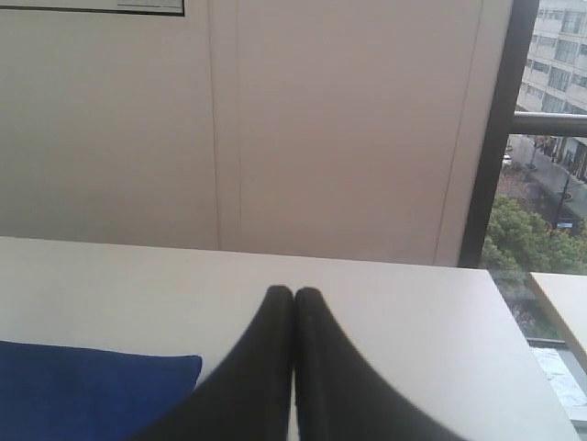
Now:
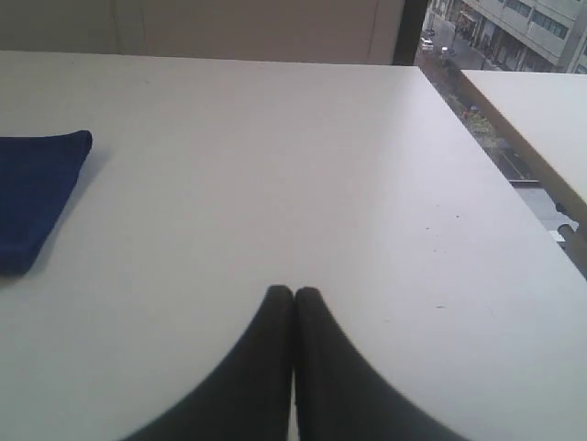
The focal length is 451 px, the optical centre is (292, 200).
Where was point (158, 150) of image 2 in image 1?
hidden
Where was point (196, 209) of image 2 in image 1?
out of view
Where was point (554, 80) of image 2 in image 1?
out of view
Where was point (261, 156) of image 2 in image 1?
hidden
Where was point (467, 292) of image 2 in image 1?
out of view
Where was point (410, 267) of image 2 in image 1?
out of view
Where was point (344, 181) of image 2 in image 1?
hidden
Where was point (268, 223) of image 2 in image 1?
out of view
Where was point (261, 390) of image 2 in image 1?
on the gripper
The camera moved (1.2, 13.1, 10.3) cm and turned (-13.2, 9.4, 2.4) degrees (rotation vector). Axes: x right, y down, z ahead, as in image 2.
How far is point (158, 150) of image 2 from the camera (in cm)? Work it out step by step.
Match in image 1: hidden, so can't triangulate
Depth: about 47.9 cm
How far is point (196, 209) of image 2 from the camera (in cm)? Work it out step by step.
Match in image 1: out of view, so can't triangulate
Depth: about 40.1 cm
